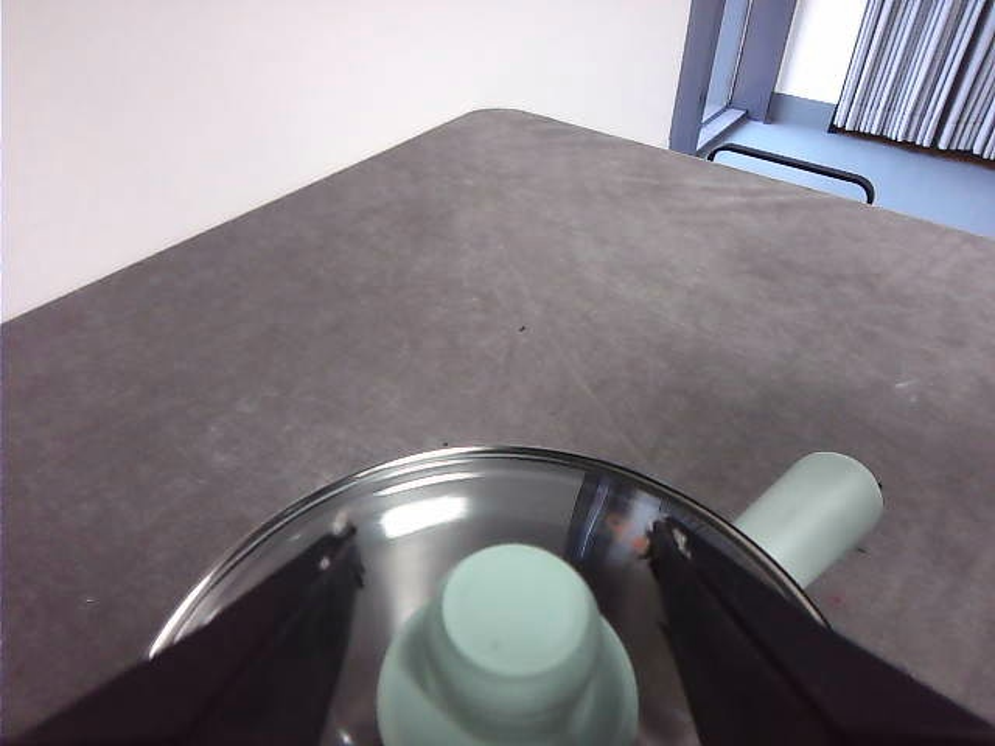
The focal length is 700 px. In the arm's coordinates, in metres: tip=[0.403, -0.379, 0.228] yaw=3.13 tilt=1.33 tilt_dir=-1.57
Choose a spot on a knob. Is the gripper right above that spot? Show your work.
Knob: pixel (512, 634)
Where the gripper would land: (509, 537)
Offset right in the image ≈ 0.000 m
Offset up in the image ≈ -0.021 m
Image right, in the arm's axes = (cos(yaw), sin(yaw)) = (cos(3.13), sin(3.13)) = (-1.000, 0.012)
Image up, in the arm's axes = (-sin(yaw), cos(yaw)) = (-0.012, -1.000)
Move = offset right × image right + offset up × image up = 0.000 × (-1.000, 0.012) + (-0.021) × (-0.012, -1.000) = (0.000, 0.021) m
Goal = tip + move = (0.403, -0.379) + (0.000, 0.021) = (0.403, -0.358) m
Length of the move = √(0.000² + 0.021²) = 0.021 m
Lined up (within 0.02 m)? 0.021 ≥ 0.02, so no
